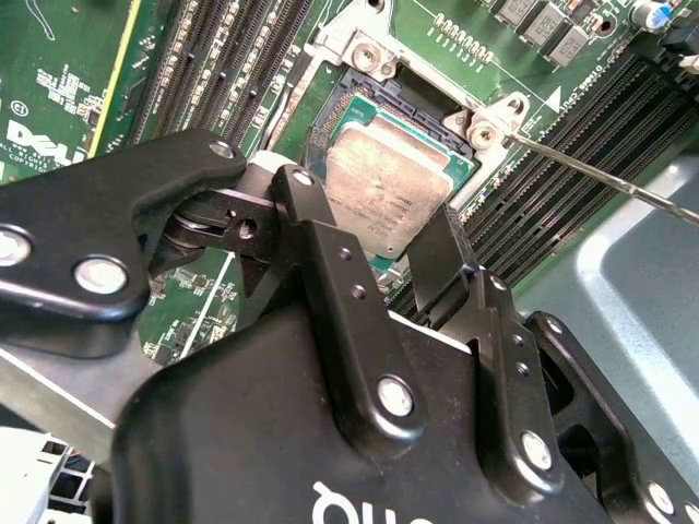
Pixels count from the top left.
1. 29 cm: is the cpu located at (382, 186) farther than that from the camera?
No
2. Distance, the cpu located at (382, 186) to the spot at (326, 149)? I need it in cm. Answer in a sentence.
As the crow flies, the cpu located at (382, 186) to the spot at (326, 149) is 2.3 cm.
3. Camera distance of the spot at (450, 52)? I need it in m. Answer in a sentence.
The camera is separated from the spot at (450, 52) by 0.134 m.
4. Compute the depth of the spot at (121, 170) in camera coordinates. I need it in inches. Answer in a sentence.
The z-distance from the camera to the spot at (121, 170) is 3.2 in.
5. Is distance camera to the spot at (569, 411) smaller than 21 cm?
Yes
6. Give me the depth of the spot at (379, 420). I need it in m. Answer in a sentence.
Seen from the camera, the spot at (379, 420) lies at a depth of 0.061 m.
